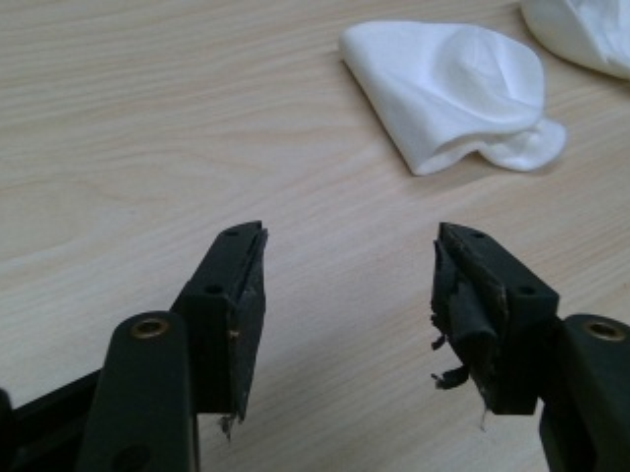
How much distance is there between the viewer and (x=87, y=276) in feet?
0.443

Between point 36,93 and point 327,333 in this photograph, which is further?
point 36,93

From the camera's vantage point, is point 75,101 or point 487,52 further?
point 487,52

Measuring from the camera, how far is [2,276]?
0.131 metres

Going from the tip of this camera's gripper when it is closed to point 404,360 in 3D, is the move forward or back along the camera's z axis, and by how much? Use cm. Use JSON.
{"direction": "forward", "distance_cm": 2.2}

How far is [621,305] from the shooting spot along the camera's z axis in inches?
6.24

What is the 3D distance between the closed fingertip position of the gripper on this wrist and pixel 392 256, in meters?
0.046

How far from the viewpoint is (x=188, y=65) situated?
19.5 cm

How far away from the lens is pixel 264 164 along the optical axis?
0.170m

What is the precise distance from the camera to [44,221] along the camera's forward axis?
14.3cm

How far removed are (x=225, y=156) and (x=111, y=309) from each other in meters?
0.072

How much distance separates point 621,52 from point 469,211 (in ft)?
0.515

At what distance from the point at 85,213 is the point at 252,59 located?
0.353 feet

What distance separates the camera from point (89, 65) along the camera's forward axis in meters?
0.186

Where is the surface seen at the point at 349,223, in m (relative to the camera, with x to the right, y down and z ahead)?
(0.013, -0.005, 0.161)

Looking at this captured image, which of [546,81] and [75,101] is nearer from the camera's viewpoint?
[75,101]

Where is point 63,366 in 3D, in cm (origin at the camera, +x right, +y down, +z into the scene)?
(-7.1, 3.7, 12.0)

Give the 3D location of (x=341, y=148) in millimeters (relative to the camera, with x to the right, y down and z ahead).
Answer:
(11, -37, 181)

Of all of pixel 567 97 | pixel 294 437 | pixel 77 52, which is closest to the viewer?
pixel 294 437

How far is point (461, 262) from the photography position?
91 millimetres

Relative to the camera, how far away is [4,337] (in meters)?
0.122

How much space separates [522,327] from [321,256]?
0.086 meters

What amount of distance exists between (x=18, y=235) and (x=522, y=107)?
0.203m

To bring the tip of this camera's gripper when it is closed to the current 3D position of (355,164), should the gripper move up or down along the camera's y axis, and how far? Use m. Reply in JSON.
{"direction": "up", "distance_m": 0.037}

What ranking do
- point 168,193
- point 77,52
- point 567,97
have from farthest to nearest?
point 567,97 → point 77,52 → point 168,193

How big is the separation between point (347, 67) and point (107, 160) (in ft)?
0.394

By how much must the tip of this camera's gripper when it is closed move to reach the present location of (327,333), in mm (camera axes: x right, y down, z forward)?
(-6, 24, 23)
